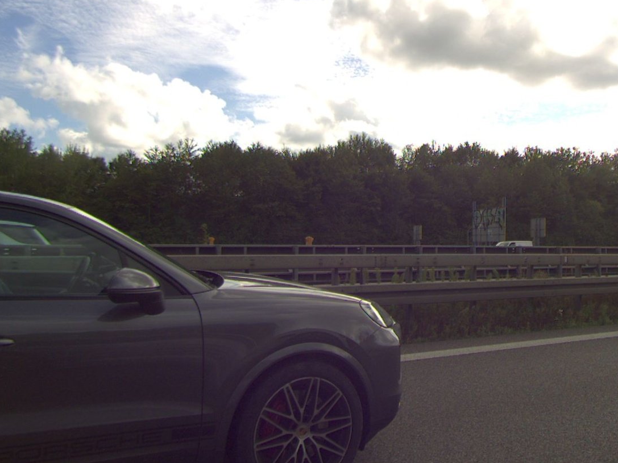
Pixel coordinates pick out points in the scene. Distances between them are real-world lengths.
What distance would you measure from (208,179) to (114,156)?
747 inches

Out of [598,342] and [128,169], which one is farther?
[128,169]

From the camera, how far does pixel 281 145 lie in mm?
79408

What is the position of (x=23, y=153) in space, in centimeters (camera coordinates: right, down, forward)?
(-3359, -896, 7014)

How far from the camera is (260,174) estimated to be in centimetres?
7053

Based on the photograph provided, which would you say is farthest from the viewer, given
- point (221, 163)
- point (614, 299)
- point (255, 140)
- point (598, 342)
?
point (255, 140)

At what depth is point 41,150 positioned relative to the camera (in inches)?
2732

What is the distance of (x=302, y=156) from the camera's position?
78.9m

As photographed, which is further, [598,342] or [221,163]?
[221,163]

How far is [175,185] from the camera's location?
74.1 metres

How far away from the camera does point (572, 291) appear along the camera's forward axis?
10395 mm

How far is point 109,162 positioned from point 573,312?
78501 mm

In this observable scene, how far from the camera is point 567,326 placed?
28.4 feet

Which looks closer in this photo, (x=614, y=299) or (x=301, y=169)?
(x=614, y=299)

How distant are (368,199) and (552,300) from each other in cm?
6801

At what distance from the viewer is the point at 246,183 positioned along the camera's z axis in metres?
72.0

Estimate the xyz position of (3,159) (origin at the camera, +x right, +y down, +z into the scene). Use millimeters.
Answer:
(-34892, -7942, 68375)

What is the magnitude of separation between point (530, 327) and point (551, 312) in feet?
5.52

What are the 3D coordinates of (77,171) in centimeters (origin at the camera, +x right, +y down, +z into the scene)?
(-2842, -716, 7260)

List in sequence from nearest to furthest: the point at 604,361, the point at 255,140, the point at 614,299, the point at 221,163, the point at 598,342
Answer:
1. the point at 604,361
2. the point at 598,342
3. the point at 614,299
4. the point at 221,163
5. the point at 255,140

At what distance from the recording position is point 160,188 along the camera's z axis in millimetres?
72693

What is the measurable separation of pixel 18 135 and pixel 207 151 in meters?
22.5

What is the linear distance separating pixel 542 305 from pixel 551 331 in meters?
1.58
